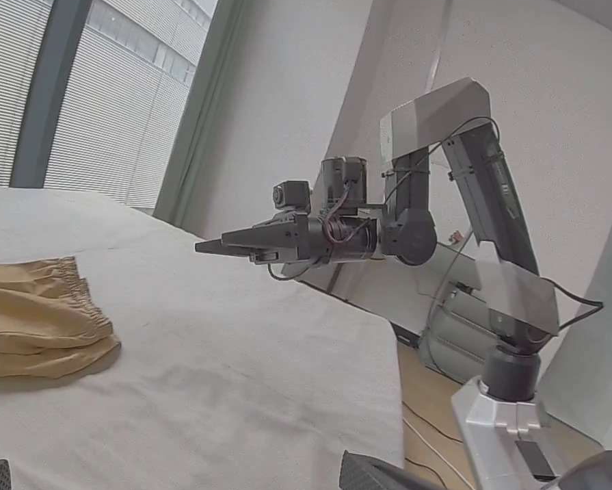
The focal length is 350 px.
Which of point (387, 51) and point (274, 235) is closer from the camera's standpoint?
point (274, 235)

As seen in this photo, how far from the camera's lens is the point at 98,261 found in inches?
27.04

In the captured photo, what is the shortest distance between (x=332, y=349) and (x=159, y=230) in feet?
2.609

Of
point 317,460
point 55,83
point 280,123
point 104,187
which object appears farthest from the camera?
point 280,123

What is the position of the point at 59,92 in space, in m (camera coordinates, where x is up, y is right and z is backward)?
(0.673, -0.943, -1.160)

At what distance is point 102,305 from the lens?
516 millimetres

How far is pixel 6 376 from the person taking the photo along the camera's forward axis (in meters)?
0.265

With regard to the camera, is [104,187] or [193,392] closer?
[193,392]

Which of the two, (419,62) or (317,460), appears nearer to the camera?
(317,460)

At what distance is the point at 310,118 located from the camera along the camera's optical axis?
2.135 meters

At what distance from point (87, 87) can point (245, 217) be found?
118.4cm

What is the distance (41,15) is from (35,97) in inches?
13.99

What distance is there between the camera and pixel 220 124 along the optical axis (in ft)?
7.097

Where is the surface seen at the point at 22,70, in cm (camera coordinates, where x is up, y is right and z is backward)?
(76.0, -105.0, -103.8)

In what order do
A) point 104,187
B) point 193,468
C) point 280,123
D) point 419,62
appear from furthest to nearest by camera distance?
point 419,62 → point 280,123 → point 104,187 → point 193,468

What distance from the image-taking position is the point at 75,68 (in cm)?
124.1

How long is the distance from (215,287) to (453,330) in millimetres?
2032

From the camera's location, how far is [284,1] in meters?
2.058

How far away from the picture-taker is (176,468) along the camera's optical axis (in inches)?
11.45

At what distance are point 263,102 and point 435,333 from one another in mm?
1866

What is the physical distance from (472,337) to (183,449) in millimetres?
2460

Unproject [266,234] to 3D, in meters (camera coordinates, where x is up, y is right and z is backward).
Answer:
(0.011, -0.039, -0.364)

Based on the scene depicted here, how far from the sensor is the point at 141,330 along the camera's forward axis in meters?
0.502
